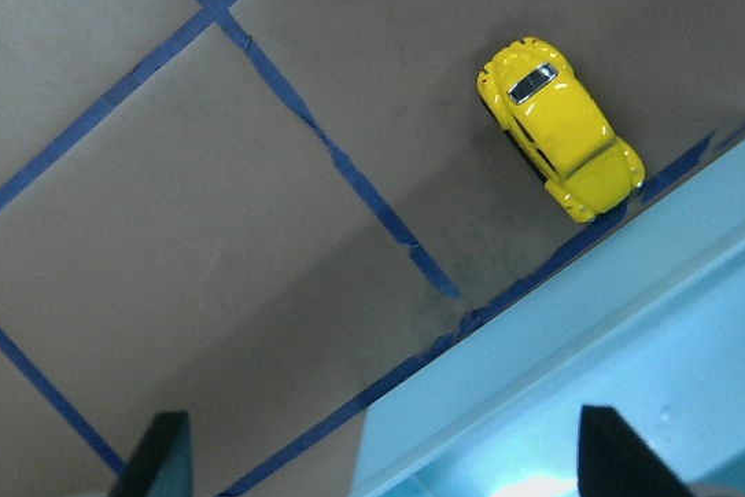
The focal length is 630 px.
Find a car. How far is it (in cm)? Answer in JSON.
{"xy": [530, 89], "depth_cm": 32.7}
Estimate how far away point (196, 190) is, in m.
0.379
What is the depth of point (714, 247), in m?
0.281
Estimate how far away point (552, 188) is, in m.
0.354
